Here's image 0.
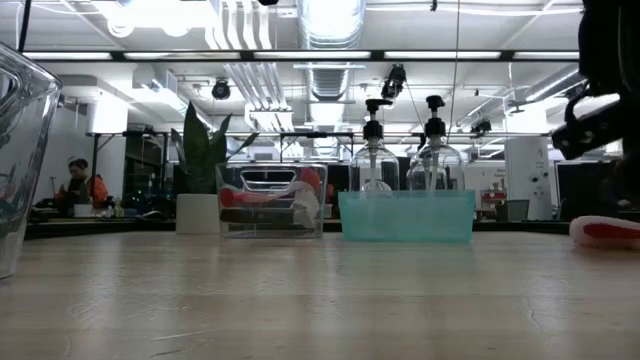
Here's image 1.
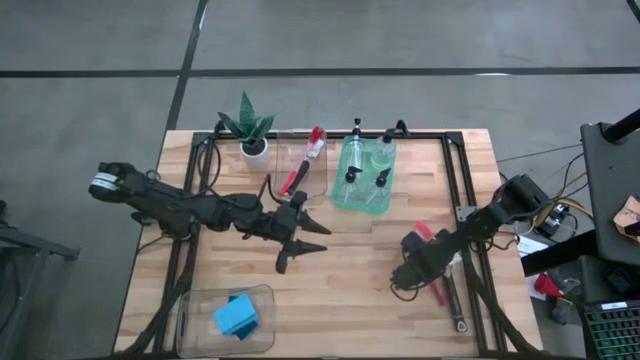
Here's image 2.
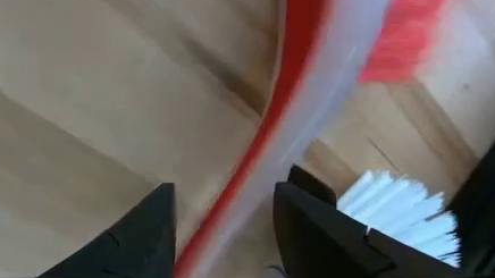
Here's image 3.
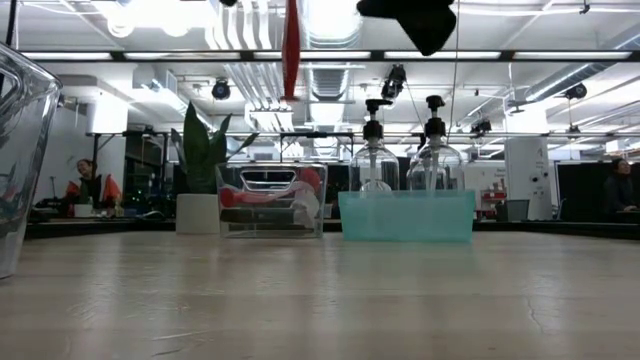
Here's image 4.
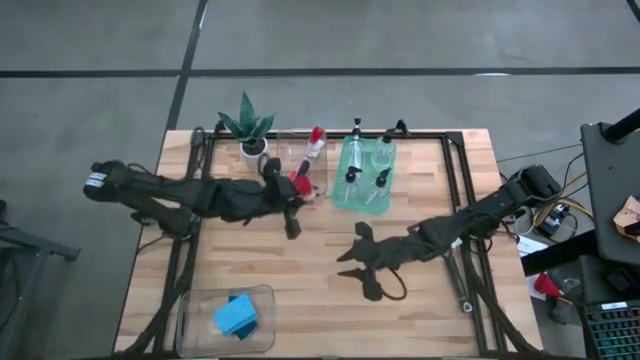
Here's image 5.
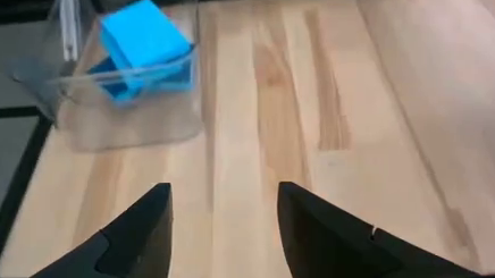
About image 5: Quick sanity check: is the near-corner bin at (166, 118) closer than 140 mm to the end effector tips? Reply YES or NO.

NO

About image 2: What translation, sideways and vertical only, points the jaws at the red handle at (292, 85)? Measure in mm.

20 mm to the right, 30 mm up

